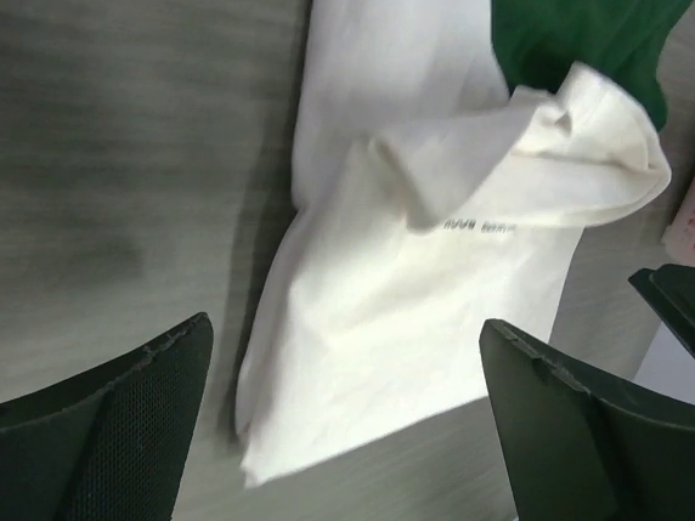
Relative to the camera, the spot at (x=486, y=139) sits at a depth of 0.16 metres.
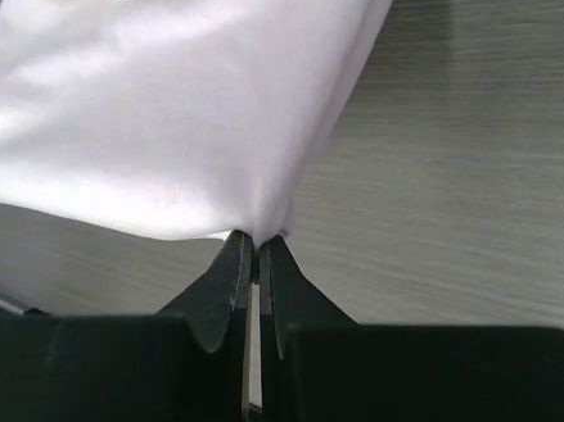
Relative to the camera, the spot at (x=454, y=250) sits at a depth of 0.24 metres.
